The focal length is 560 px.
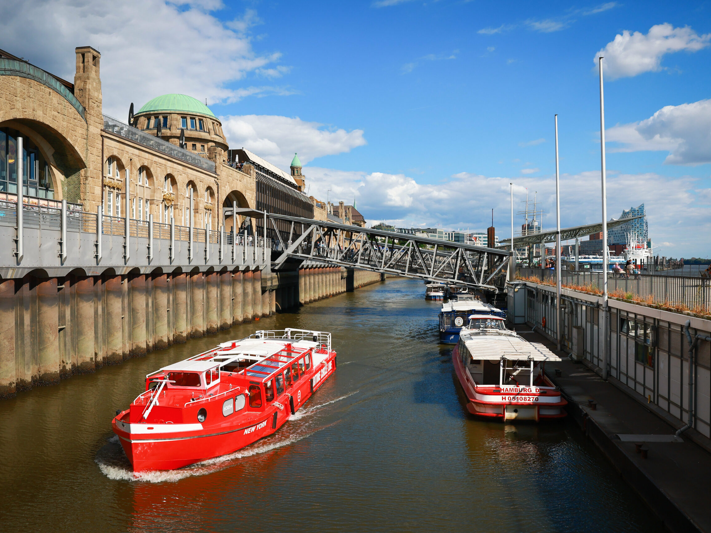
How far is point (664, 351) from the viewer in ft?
61.9

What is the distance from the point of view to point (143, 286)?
35.2 metres

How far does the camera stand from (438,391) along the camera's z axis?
27.1m

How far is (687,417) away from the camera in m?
17.0

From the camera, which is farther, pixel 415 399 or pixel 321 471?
pixel 415 399

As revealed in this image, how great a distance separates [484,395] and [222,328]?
102 ft

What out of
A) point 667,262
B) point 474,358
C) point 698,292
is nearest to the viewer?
point 698,292

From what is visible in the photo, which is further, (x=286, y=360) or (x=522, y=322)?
(x=522, y=322)

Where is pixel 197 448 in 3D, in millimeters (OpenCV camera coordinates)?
(-4808, 5537, 16934)

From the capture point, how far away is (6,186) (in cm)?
3404

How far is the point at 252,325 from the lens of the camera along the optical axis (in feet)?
172

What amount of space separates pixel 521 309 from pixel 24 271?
3760cm

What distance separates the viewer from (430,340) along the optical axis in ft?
143

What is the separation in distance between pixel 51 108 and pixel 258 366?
24707mm

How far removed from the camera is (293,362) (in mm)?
23903

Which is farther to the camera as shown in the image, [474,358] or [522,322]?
[522,322]

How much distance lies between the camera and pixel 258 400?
65.8 feet

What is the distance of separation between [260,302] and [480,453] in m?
43.0

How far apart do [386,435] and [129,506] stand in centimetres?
917

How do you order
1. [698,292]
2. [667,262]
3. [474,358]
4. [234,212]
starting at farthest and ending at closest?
[234,212]
[667,262]
[474,358]
[698,292]

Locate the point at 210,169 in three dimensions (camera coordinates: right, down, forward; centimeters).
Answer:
(-1638, -1101, 6317)

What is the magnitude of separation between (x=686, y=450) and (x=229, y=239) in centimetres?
5153

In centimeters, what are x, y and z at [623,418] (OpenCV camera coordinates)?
(889, 503, 1858)
